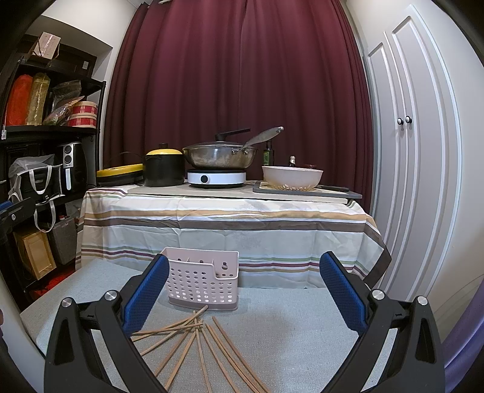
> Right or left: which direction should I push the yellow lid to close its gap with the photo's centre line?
Right
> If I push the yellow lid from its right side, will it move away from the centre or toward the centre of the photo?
Away from the centre
